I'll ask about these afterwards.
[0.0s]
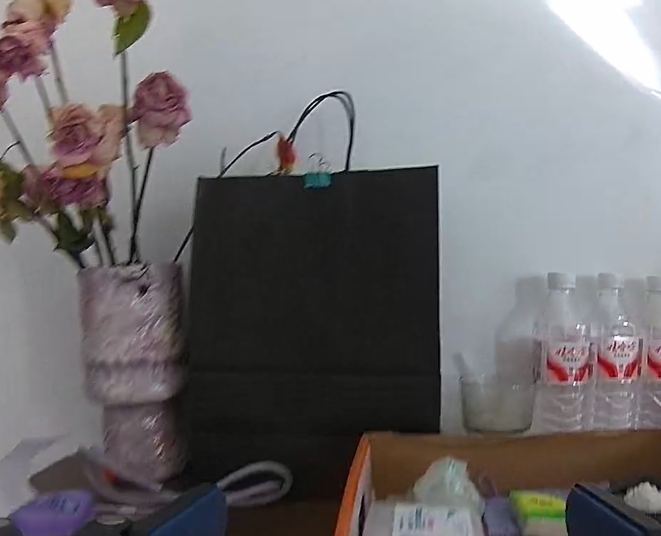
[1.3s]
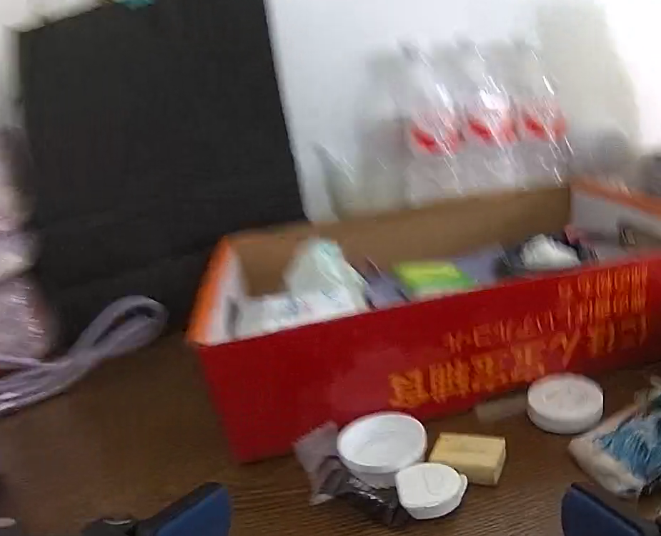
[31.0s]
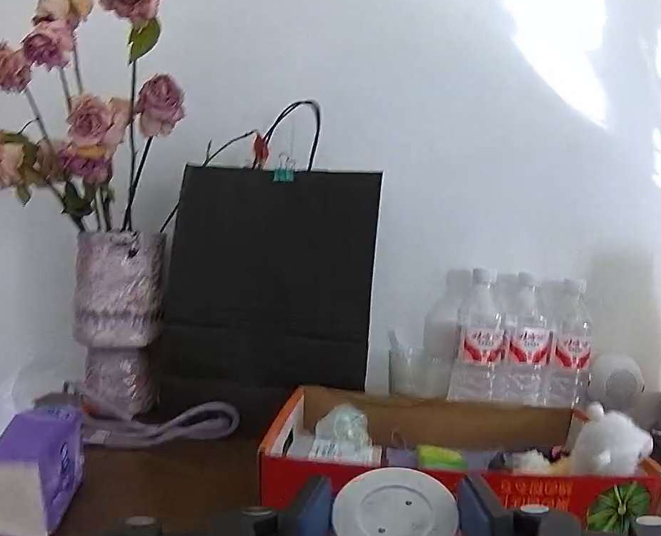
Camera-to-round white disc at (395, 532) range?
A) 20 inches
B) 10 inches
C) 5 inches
C) 5 inches
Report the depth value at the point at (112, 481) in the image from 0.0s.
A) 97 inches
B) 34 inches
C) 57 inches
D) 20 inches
D) 20 inches
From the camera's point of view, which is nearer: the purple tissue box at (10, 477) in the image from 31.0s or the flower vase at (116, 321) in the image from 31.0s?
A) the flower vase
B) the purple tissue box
B) the purple tissue box
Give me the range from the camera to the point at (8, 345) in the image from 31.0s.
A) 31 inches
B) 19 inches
A) 31 inches
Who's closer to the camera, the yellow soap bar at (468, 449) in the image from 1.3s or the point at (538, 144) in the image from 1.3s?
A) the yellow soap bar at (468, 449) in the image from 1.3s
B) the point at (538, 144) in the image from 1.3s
A) the yellow soap bar at (468, 449) in the image from 1.3s
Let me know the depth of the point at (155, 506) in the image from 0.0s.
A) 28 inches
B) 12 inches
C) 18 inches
C) 18 inches
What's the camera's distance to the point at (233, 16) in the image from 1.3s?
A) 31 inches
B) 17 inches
B) 17 inches
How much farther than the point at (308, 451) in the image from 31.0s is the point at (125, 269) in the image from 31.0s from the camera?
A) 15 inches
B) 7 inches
B) 7 inches
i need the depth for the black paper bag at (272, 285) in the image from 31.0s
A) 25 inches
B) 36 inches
A) 25 inches
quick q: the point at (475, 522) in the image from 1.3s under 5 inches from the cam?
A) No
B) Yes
A) No
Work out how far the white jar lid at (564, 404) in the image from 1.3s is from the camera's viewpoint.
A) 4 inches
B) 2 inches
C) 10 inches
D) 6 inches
C) 10 inches
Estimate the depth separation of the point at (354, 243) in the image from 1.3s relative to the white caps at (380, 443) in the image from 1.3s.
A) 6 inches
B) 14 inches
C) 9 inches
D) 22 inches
C) 9 inches
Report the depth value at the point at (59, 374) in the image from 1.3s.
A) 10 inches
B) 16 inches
B) 16 inches
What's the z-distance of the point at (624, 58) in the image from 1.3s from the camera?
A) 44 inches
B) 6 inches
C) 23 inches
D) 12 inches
C) 23 inches
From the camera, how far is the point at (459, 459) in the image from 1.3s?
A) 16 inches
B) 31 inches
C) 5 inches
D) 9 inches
D) 9 inches
